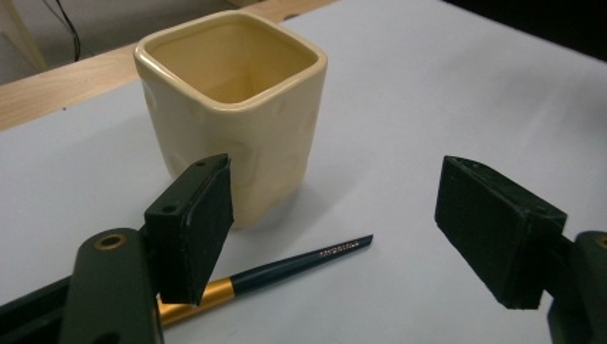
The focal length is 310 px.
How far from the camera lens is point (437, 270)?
22.3cm

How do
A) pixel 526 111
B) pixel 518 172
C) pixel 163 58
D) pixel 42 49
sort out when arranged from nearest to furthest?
1. pixel 163 58
2. pixel 518 172
3. pixel 526 111
4. pixel 42 49

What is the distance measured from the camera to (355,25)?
1.505 feet

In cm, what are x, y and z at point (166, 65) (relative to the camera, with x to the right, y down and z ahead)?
(-8.0, -6.2, 18.1)

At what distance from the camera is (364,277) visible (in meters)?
0.212

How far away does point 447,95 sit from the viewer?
1.207 ft

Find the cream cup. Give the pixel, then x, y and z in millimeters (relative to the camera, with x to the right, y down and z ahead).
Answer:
[236,108], at (-29, -28, 137)

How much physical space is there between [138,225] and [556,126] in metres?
0.436

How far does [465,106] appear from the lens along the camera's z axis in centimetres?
35.8

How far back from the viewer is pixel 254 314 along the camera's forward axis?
0.617 ft

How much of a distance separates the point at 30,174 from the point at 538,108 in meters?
0.517

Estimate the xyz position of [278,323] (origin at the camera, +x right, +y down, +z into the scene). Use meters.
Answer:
(-0.015, 0.091, 0.187)

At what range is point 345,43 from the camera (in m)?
0.420

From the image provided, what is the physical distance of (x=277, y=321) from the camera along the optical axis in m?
0.187

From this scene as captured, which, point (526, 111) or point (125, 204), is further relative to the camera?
point (526, 111)

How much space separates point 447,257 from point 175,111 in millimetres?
209

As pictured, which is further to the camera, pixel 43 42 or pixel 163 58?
pixel 43 42

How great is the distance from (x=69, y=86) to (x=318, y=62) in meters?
0.304
